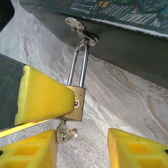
### how far till the fingertips are even with the brass padlock at x=76, y=103
Use inches. Use a full sentence.
Projected onto the approach axis, the distance from the fingertips to the brass padlock at x=76, y=103 comes to 0.6 inches.

### Horizontal alignment with the key at x=64, y=133 requires moving which way, left or right? Use a full sentence.
Aligning the TCP with the key at x=64, y=133 requires a shift to the left.

### Tell me the horizontal and vertical moves to align the end effector with the brass padlock at x=76, y=103. Use inches. Use a full sentence.
In the wrist camera view, aligning the jaws with the brass padlock at x=76, y=103 takes a move of 0.2 inches left and 0.7 inches up.

